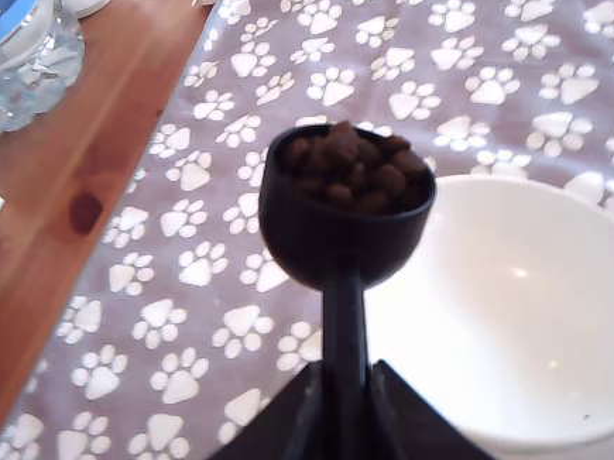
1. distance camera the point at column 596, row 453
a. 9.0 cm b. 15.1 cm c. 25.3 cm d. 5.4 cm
c
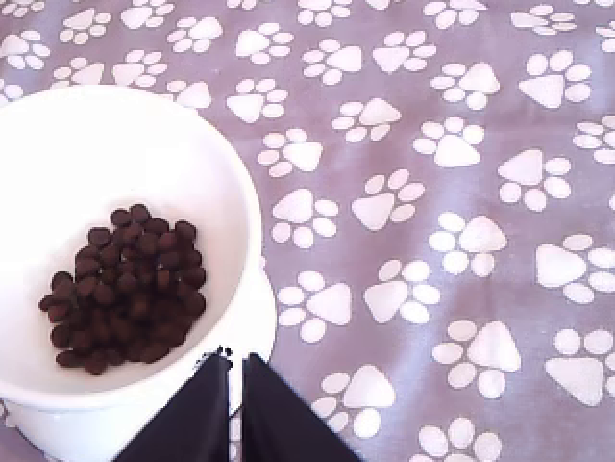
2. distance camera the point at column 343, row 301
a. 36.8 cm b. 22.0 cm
a
